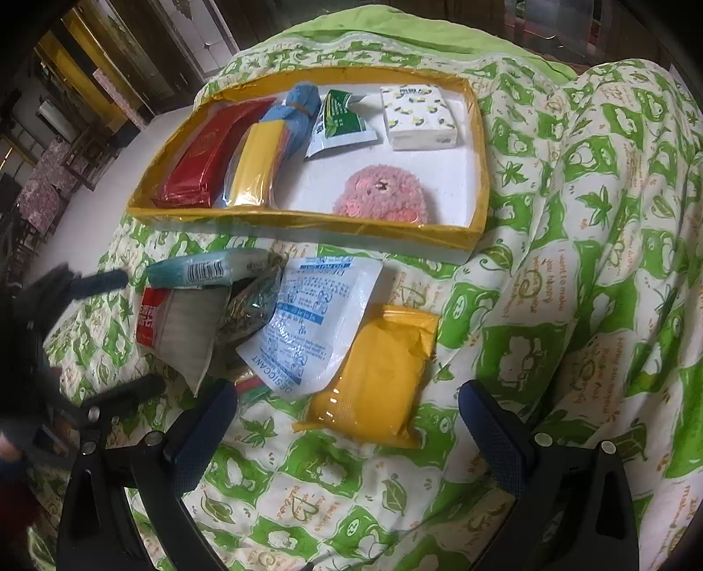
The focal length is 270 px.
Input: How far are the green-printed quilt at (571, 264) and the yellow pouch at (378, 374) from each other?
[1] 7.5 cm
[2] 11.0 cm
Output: 2
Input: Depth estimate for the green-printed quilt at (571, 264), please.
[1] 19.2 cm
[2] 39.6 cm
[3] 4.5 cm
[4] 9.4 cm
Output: 4
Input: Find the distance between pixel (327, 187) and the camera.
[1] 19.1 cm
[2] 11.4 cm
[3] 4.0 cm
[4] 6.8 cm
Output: 1
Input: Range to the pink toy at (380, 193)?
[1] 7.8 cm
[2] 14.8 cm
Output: 2
